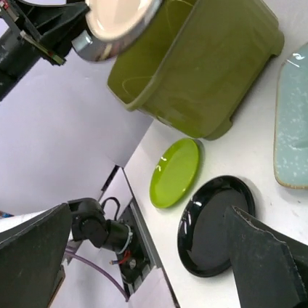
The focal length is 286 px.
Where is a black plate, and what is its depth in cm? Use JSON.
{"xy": [214, 225], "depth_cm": 41.9}
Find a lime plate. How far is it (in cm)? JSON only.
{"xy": [175, 172], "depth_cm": 57.7}
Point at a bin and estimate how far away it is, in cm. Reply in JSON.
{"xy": [203, 65], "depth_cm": 40.9}
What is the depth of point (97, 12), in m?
0.38
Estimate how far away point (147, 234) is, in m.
0.59
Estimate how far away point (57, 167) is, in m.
0.84
